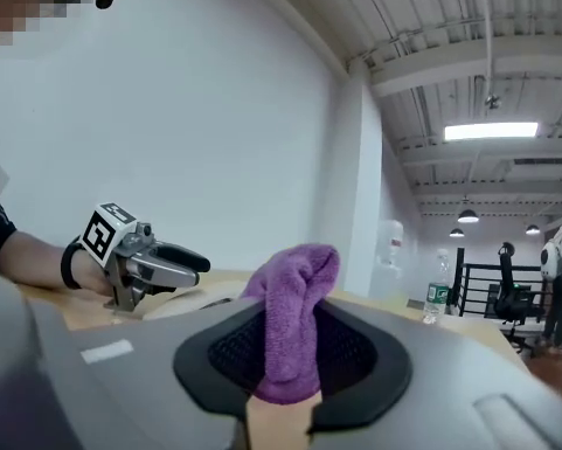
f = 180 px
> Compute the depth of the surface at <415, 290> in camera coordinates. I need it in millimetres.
4207 mm
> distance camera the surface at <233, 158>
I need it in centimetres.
82.8 cm
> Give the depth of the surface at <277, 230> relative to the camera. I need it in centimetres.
103.4 cm
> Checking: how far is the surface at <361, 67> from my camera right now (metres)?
1.342 m
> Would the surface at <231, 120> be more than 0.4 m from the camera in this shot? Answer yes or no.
yes
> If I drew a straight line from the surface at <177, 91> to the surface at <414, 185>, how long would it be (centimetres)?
549.8 cm
